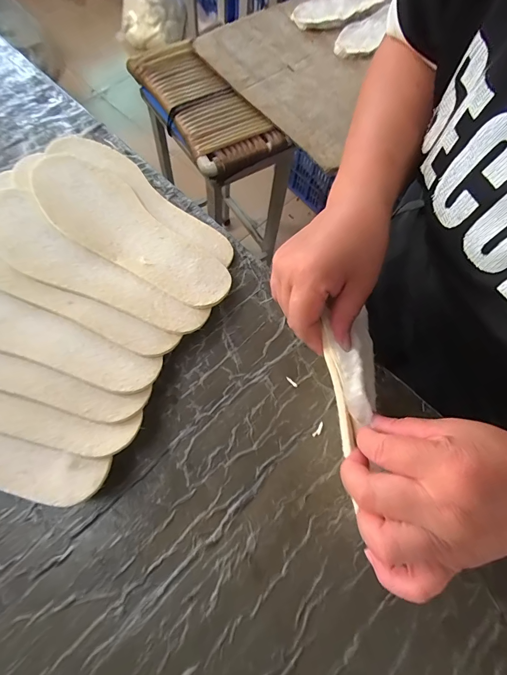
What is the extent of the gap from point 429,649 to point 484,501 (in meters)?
0.17

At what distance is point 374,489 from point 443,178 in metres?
0.21

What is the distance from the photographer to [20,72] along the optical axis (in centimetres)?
46.1

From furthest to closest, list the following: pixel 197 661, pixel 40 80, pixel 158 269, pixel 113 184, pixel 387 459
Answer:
pixel 40 80, pixel 113 184, pixel 158 269, pixel 197 661, pixel 387 459

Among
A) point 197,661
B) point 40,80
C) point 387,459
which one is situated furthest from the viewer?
point 40,80

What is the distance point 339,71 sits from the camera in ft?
2.60

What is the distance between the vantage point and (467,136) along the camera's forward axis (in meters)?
0.21

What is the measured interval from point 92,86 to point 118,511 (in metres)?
1.74

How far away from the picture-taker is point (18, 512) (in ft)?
0.96

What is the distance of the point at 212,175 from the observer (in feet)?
2.32

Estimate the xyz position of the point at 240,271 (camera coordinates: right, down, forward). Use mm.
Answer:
(-15, -72, 382)

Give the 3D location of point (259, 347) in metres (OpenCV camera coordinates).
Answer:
(0.006, 0.011, 0.353)

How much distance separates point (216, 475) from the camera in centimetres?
30.9

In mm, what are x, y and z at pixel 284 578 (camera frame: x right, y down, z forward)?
(25, 196, 284)

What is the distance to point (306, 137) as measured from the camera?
2.360 feet

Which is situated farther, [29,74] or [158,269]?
[29,74]

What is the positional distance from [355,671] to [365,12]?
4.048 feet

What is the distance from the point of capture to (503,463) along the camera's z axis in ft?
0.65

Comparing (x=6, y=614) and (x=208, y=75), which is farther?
(x=208, y=75)

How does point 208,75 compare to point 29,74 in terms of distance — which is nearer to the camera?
point 29,74

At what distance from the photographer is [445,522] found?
0.19 metres

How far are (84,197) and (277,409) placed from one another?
0.31 meters

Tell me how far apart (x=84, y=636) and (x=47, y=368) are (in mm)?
209
